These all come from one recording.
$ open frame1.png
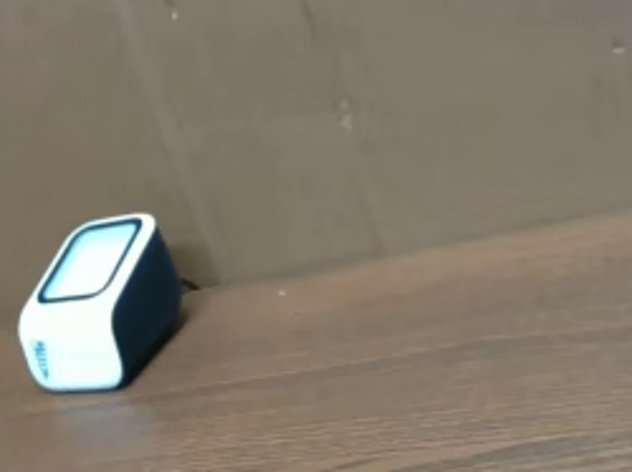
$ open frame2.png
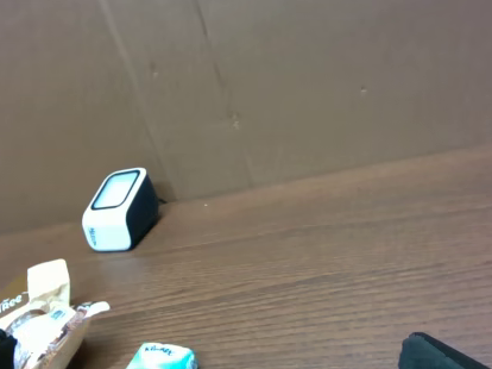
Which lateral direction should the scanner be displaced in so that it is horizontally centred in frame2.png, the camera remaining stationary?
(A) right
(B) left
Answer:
(A)
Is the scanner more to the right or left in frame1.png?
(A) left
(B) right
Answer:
(A)
